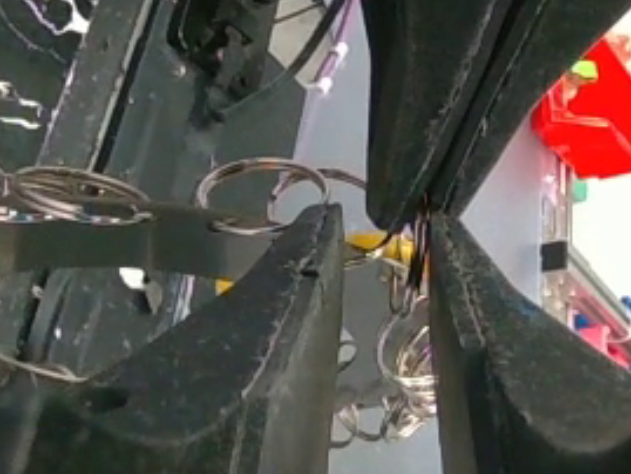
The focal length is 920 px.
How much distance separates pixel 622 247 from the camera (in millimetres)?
2580

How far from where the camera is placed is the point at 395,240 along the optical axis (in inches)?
6.17

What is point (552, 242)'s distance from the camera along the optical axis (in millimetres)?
922

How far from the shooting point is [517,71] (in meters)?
0.122

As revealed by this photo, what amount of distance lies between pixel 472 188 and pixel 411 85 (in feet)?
0.084

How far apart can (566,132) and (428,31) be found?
2.804 feet

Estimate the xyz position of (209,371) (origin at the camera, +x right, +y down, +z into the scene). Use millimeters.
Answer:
(-9, 12, 83)

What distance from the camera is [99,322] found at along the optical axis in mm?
440

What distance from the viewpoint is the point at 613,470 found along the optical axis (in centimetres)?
4.4

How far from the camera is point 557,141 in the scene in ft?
3.106

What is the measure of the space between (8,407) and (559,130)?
93.6cm

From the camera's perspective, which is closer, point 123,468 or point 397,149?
point 123,468

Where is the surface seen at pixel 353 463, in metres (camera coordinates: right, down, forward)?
(0.024, 0.135, 0.578)

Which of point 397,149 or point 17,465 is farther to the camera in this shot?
point 397,149

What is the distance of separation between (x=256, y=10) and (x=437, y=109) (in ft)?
1.499

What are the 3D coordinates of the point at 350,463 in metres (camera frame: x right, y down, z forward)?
(0.023, 0.135, 0.575)

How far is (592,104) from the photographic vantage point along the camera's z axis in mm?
1013

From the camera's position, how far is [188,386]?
0.080 metres

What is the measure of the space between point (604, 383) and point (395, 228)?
7.7cm
